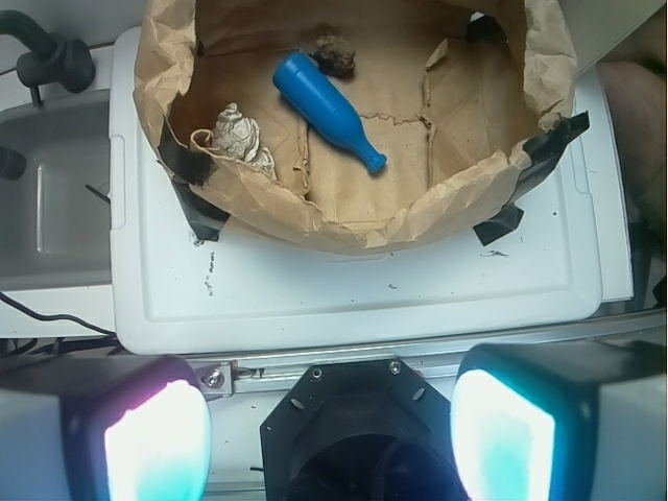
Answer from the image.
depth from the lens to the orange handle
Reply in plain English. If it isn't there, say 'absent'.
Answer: absent
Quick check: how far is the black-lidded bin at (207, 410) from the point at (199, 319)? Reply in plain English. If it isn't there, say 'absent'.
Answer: absent
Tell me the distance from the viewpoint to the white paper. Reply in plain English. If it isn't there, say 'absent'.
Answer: Looks like 24cm.
